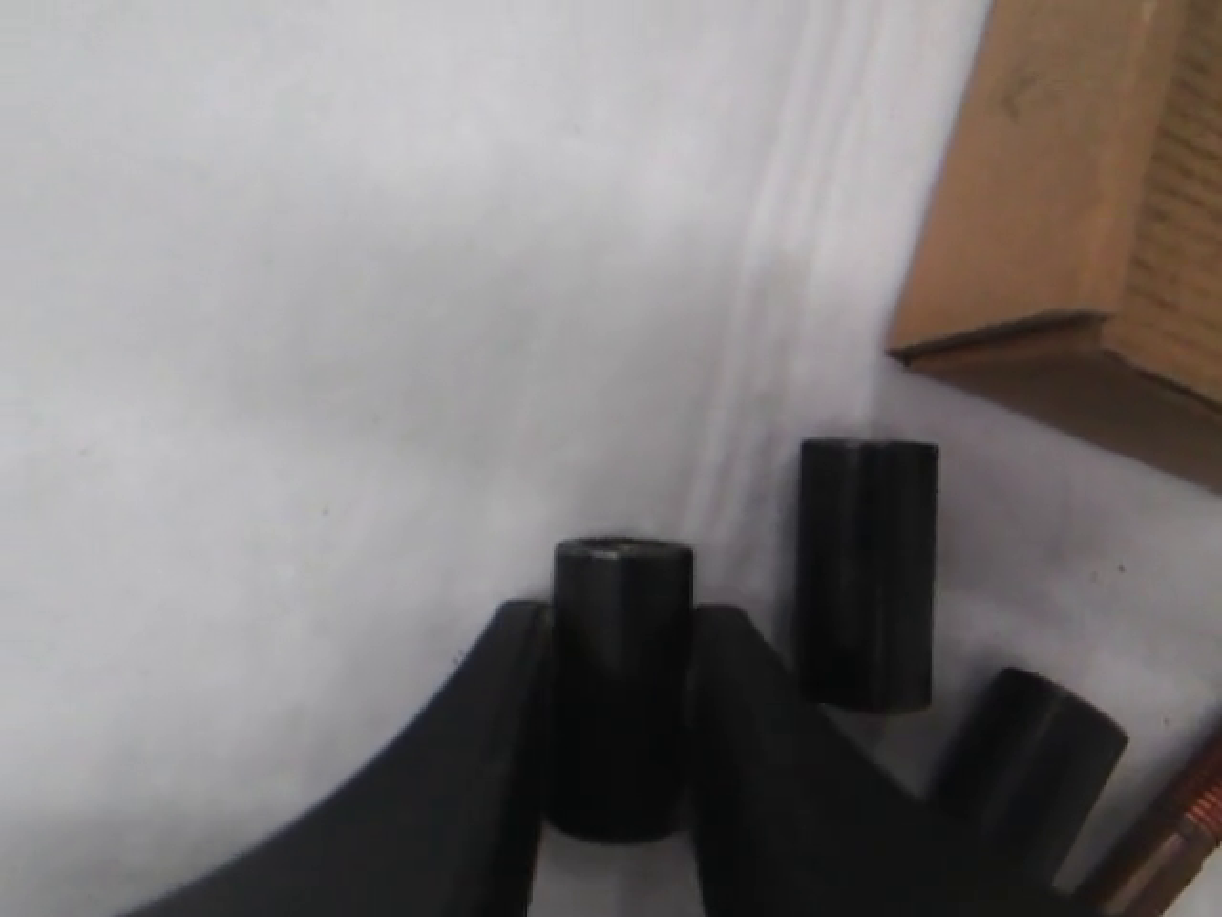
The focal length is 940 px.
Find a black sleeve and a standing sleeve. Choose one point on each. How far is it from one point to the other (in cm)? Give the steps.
Black sleeve: at (623, 671), depth ≈ 10.9 cm
Standing sleeve: at (867, 572), depth ≈ 11.8 cm
Difference in the image plane ≈ 3.2 cm
Depth difference = 11.8 - 10.9 = 0.9 cm
Straight-line distance = √(difference in the image plane² + depth difference²) = √(3.2² + 0.9²) = 3.3 cm
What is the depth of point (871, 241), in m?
0.135
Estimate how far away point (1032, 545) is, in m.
0.139
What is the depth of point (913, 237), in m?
0.135
